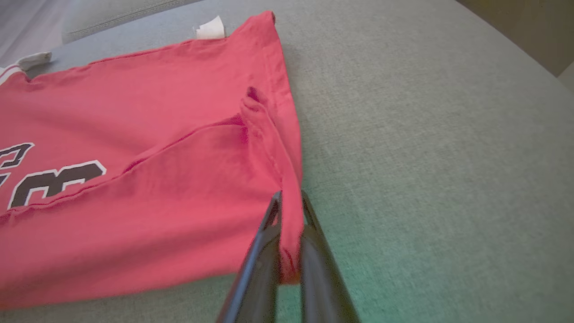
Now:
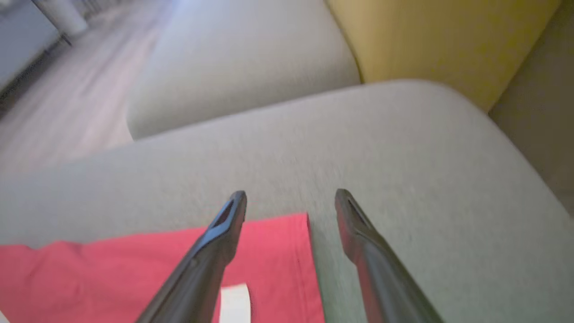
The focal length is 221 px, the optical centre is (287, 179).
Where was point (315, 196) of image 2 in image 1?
[289, 29]
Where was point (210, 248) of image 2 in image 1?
on the gripper
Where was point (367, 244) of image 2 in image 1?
on the gripper
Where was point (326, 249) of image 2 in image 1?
[307, 60]
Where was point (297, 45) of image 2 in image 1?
out of view
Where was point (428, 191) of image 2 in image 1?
[396, 17]
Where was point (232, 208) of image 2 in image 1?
on the gripper
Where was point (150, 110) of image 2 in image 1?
[88, 21]
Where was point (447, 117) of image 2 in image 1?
out of view
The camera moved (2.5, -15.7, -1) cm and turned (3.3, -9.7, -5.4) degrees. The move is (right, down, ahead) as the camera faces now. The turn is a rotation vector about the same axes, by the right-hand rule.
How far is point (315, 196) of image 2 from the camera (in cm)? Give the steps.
In image 1: (289, 29)
Lens distortion: small
Without the rotation = (289, 29) rotated by (-3.3, 9.7, 5.4) degrees = (339, 47)
Disparity in y = 47 - 196 = -149 px
Pixels from centre = 47 - 179 = -132 px
Depth = (focal length * move down - pixels from centre * move ahead) / disparity = (221 * (-15.7) - (-132) * (-1)) / (-149) = (-3469.7 - 132) / (-149) = -3601.7 / (-149) = 24.2 cm
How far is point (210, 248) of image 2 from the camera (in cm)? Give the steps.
In image 1: it moves with the camera, so can't triangulate
Depth by eye ≈ 7.7 cm
